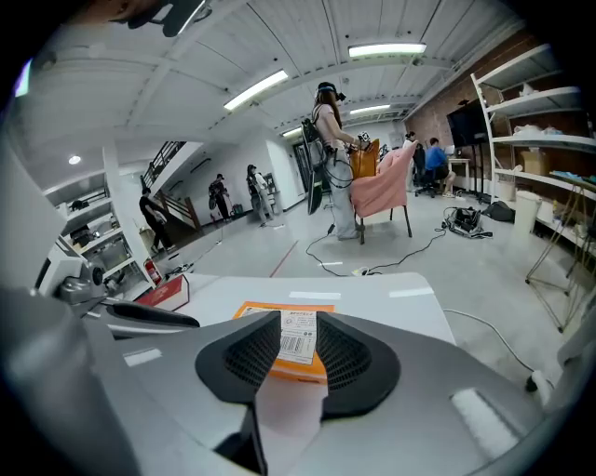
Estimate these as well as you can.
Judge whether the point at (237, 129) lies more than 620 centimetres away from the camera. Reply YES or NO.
NO
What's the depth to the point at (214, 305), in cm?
About 33.9 centimetres
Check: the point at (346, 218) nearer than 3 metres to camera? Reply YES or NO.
YES
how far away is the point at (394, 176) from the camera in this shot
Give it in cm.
About 98.8 centimetres
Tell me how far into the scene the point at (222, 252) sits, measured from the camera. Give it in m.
About 2.227 metres
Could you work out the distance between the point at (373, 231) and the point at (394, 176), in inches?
About 25.6 inches
